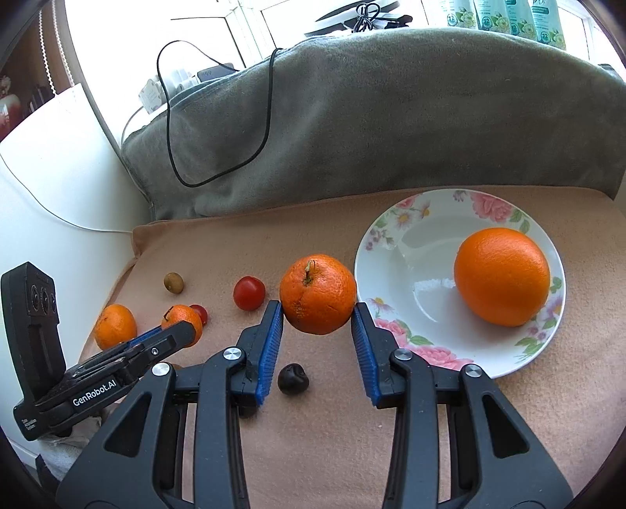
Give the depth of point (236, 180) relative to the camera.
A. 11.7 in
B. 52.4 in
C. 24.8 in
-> A. 11.7 in
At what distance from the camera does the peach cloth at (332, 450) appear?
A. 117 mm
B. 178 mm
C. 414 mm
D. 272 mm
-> A. 117 mm
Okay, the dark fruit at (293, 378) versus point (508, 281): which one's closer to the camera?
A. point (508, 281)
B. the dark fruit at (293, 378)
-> A. point (508, 281)
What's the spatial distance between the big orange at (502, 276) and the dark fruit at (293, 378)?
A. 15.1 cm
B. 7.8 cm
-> A. 15.1 cm
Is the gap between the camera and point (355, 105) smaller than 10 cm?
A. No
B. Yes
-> A. No
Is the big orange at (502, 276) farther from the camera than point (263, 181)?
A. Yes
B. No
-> B. No
